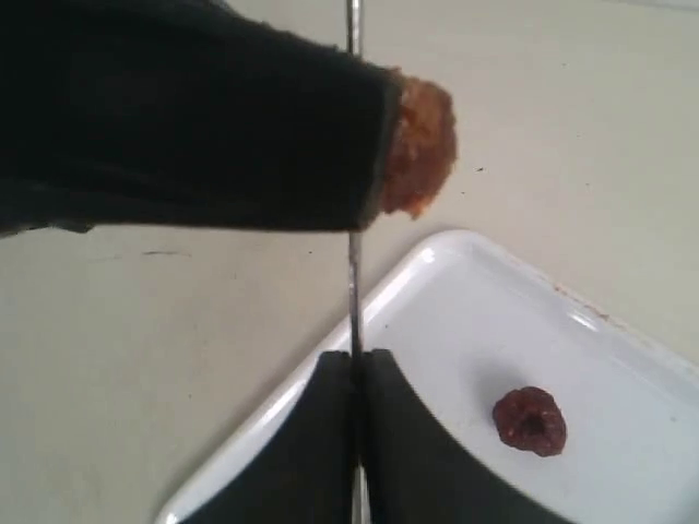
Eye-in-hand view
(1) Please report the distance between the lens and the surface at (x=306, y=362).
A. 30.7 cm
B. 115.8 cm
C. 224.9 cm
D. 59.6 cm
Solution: A.
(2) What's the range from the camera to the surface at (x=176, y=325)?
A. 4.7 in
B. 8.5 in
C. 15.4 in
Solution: C.
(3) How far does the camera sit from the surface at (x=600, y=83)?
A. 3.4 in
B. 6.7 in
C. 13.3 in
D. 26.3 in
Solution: C.
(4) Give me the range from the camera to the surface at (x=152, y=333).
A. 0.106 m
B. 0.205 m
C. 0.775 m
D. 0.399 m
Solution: D.
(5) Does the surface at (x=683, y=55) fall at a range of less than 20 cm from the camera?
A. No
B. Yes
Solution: A.
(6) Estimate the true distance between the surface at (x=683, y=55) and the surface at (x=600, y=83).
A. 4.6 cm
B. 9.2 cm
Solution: A.
